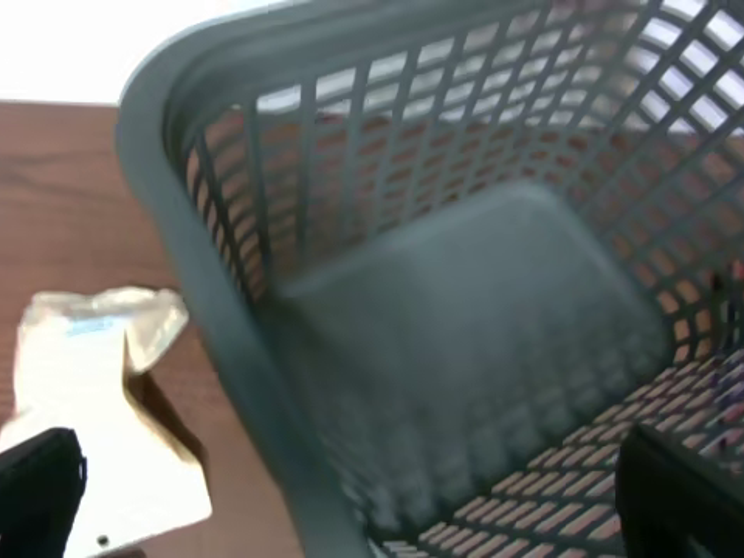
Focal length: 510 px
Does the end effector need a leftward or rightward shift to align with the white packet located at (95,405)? left
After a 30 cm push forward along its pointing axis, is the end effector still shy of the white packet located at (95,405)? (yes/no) no
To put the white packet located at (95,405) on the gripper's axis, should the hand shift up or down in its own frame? down
